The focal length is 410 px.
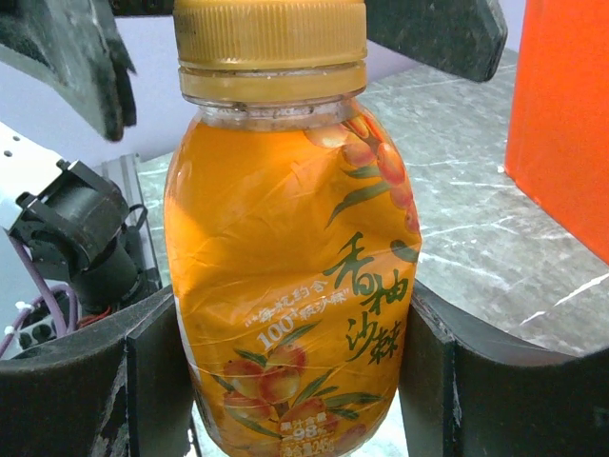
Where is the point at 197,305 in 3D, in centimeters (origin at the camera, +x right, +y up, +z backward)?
(-2.2, -1.6, -8.6)

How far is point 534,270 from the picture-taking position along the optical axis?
1.307 ft

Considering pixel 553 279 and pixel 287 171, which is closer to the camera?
pixel 287 171

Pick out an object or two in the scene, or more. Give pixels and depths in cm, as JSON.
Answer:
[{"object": "orange bottle", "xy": [287, 239], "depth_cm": 8.0}]

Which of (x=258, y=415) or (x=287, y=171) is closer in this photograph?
(x=287, y=171)

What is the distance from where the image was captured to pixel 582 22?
313mm

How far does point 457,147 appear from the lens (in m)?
0.56

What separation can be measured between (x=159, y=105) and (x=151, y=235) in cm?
23.5

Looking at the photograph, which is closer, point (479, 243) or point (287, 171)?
point (287, 171)

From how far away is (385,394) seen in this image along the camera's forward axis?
0.11m

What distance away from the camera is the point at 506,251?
0.42 metres

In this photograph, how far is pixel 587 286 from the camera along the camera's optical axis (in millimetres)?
376

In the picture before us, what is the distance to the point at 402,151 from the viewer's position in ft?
1.88

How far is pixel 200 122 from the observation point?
85mm

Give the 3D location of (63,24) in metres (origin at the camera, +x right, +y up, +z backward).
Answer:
(-0.035, 0.029, -0.060)

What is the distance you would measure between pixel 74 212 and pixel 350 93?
0.34 m

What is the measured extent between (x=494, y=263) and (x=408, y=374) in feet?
1.13

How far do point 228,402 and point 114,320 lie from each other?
1.29 inches
